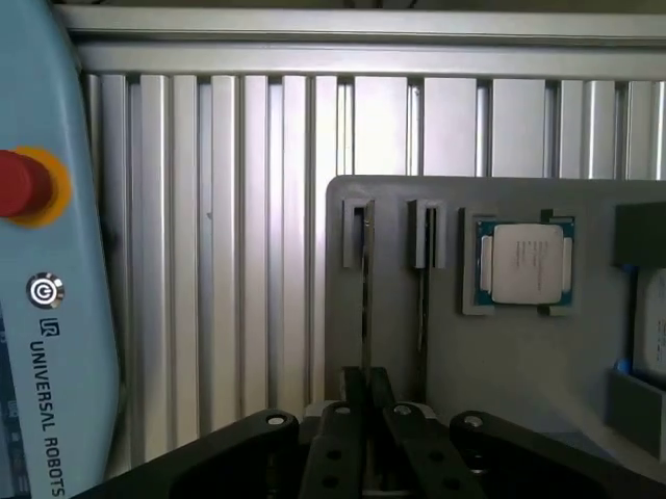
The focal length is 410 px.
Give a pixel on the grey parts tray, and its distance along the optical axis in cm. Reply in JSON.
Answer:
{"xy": [458, 353], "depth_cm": 22.8}

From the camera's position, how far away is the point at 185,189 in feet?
0.766

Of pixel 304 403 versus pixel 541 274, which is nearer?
pixel 541 274

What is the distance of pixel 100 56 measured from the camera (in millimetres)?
229

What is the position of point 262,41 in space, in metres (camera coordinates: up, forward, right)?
(0.122, 0.232, -0.040)

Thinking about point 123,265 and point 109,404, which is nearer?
point 109,404

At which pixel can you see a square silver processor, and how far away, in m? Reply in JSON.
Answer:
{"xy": [524, 263], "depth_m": 0.213}

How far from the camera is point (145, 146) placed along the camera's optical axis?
0.231m

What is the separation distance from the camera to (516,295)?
0.214m

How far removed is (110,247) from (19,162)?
7.1cm

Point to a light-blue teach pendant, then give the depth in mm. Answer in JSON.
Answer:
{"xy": [43, 313], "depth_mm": 195}

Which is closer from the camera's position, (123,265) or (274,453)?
(274,453)

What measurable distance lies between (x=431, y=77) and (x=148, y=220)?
18.1cm

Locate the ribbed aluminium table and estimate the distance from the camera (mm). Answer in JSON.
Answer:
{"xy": [238, 261], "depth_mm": 236}

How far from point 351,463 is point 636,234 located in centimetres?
20.6

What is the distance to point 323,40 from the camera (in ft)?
0.773

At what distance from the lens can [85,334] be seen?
0.196 meters

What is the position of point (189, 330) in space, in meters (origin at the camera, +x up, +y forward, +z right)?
(-0.044, 0.235, -0.082)

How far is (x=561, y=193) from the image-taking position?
22.6 cm

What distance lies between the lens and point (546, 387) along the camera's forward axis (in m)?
0.229

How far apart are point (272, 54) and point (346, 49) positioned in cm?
4.3

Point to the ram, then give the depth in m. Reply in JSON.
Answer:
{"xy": [365, 295], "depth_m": 0.226}
